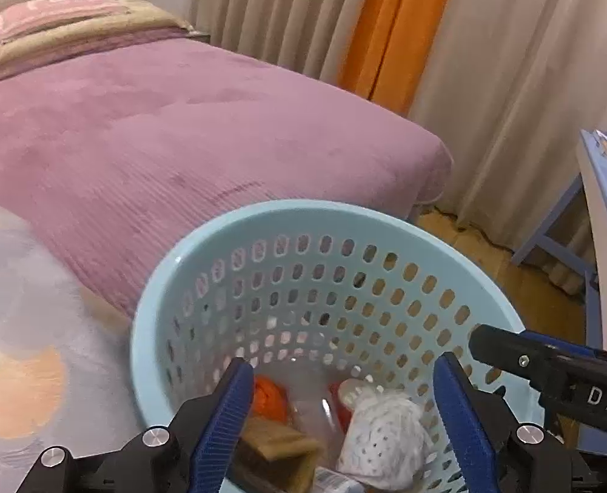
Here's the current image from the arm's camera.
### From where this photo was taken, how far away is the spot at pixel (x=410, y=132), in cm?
102.7cm

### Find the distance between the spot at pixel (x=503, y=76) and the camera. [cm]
128.0cm

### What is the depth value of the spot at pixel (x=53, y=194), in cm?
51.0cm

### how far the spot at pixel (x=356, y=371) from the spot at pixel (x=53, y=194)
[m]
0.535m

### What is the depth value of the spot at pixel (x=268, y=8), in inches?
70.9in

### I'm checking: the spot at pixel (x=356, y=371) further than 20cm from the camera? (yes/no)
yes

